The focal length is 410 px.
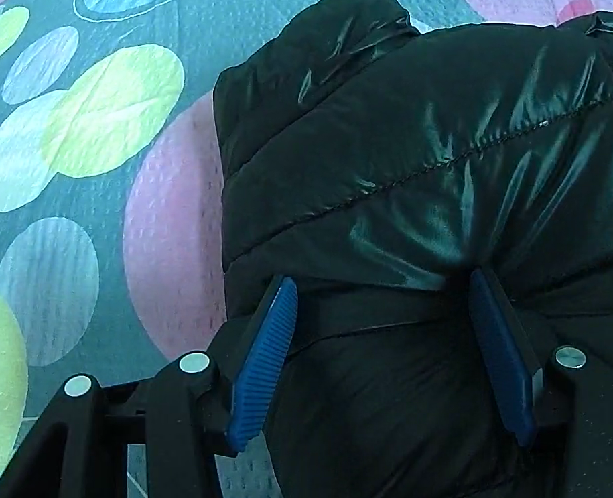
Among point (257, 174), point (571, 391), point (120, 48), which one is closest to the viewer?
point (571, 391)

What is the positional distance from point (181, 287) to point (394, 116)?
0.373 ft

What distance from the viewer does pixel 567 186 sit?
0.104 m

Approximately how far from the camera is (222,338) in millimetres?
96

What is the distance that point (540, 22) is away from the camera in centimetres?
20.6

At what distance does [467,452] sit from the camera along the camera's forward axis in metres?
0.092

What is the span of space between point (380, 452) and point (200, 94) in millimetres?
193

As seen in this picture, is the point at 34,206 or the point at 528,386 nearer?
the point at 528,386

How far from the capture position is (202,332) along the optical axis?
164mm

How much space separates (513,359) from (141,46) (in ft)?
0.888

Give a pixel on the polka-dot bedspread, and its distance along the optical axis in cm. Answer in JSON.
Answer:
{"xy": [50, 124], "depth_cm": 22.1}

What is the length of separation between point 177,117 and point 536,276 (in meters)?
0.188

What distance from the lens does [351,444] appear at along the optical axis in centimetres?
10.7

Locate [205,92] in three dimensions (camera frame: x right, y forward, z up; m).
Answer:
(-0.059, 0.213, 0.084)

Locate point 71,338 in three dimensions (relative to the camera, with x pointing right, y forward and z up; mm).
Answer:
(-111, 169, -45)

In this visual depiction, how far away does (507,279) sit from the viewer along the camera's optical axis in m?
0.114

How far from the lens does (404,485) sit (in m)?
0.095

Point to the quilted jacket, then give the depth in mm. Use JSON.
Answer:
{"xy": [452, 164], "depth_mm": 109}

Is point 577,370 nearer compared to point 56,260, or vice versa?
point 577,370
